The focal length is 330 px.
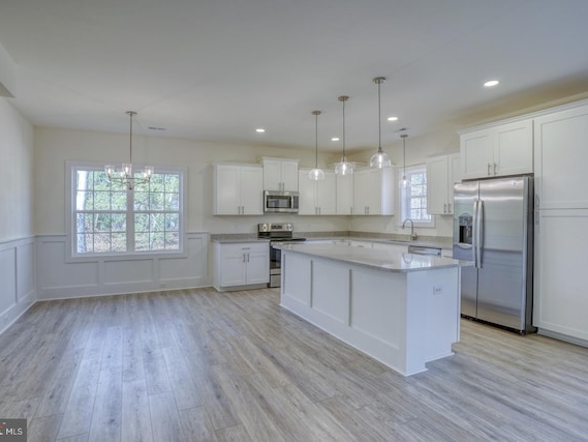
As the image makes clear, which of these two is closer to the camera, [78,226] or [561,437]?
[561,437]

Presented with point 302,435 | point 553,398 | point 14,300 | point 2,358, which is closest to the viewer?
point 302,435

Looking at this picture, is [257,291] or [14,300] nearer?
[14,300]

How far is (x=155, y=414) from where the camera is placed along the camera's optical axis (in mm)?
2216

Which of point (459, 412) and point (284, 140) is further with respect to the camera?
point (284, 140)

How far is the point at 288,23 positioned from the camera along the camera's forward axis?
2.41 metres

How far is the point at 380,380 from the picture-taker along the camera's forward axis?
272cm

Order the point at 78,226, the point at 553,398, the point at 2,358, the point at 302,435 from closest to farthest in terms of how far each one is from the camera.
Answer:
the point at 302,435
the point at 553,398
the point at 2,358
the point at 78,226

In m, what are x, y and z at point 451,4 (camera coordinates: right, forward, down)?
(1.03, 2.22, -1.42)

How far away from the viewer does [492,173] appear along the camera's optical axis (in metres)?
4.17

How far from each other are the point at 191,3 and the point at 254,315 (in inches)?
138

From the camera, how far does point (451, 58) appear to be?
2.96 meters

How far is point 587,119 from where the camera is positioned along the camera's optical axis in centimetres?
338

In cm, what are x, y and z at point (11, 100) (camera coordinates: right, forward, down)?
(-339, 394, -144)

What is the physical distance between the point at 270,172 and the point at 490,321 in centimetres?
424

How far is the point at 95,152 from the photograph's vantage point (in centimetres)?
540

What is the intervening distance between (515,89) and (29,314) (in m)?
6.55

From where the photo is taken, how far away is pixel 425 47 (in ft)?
9.05

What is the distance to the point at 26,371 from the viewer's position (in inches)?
111

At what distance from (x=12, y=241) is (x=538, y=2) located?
5.69 meters

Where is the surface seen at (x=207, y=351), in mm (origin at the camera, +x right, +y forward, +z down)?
(-852, 3252, 1275)

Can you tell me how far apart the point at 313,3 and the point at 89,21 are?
5.26 feet

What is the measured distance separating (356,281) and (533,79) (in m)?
2.69
